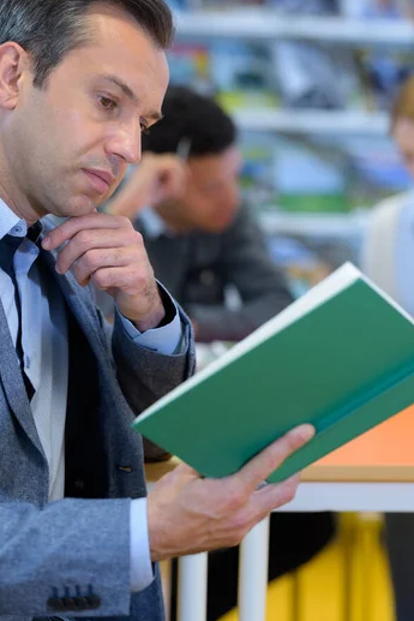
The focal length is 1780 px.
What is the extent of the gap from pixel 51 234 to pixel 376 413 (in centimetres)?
58

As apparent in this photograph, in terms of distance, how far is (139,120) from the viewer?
2102mm

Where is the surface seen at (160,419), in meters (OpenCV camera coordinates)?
(-0.04, 0.09, 1.53)

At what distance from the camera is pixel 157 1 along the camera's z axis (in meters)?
2.10

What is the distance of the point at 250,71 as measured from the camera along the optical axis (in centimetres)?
720

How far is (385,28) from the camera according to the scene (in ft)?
23.4

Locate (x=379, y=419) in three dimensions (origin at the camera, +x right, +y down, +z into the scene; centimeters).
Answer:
(16, 10, 167)

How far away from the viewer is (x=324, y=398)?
5.19 ft

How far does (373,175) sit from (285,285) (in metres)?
2.34

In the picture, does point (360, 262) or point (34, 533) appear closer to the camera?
point (34, 533)

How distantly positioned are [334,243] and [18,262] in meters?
5.29

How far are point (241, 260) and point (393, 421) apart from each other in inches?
100

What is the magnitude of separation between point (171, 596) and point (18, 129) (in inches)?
75.2

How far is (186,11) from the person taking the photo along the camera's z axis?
23.0 feet

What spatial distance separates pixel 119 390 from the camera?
84.9 inches

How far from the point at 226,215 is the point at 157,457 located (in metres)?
2.83

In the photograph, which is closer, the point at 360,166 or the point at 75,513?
the point at 75,513

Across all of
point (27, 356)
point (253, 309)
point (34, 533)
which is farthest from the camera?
point (253, 309)

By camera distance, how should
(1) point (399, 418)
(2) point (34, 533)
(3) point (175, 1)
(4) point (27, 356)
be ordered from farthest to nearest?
(3) point (175, 1), (1) point (399, 418), (4) point (27, 356), (2) point (34, 533)

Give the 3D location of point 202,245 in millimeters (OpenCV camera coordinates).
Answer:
(-14, -189, 5188)

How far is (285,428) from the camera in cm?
162

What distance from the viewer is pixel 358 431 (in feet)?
5.55

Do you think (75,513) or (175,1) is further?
(175,1)
